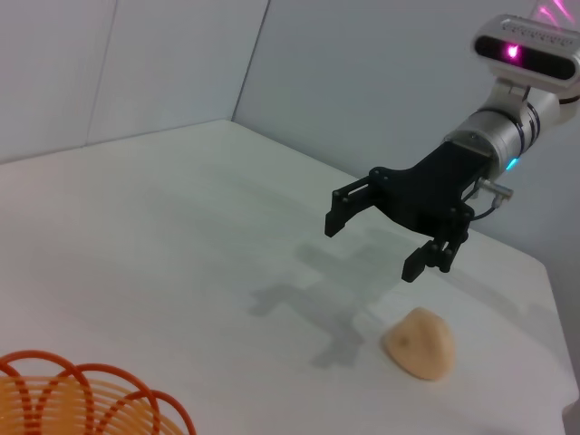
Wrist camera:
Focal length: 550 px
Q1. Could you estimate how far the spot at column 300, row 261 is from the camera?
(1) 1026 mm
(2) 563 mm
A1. (2)

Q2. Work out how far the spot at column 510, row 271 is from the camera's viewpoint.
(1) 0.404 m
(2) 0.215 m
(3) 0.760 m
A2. (3)

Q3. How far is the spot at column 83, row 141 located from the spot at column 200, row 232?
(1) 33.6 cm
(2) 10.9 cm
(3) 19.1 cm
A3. (3)

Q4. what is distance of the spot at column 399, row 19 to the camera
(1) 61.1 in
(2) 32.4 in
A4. (2)

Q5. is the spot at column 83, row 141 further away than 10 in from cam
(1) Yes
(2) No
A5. (1)

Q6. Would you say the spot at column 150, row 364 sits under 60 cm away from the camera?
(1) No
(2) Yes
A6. (2)

